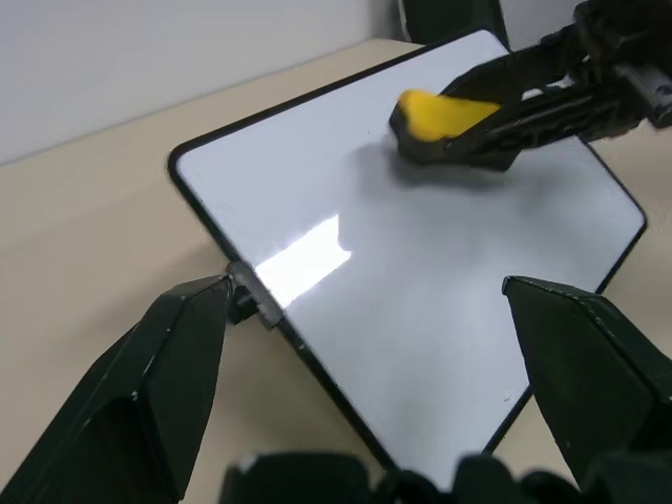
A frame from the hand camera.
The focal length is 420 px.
<question>Is the point at (432, 238) in excess of 15 cm from the lens? (yes/no)</question>
<answer>Yes</answer>
<question>Can you tell how far the point at (648, 62) is from the camera in centimetres?</question>
<answer>17.4</answer>
<question>If I drew a straight line from the point at (648, 62) to the point at (315, 113), how long would it be in centimetres?</question>
<answer>14.7</answer>
<question>Determine whether the point at (587, 47) is located at a distance greater than 24 cm from the camera. (yes/no)</question>
<answer>No</answer>
<question>Estimate the distance that separates the point at (572, 413) and the point at (432, 238). Answer in centimetres.</question>
<answer>13.4</answer>
<question>Which sits in front relative to the camera, the point at (572, 413) or the point at (523, 259)?</question>
<answer>point at (572, 413)</answer>
<question>Hey, which is nearer the camera, the point at (315, 113) or the point at (541, 394)?</question>
<answer>point at (541, 394)</answer>
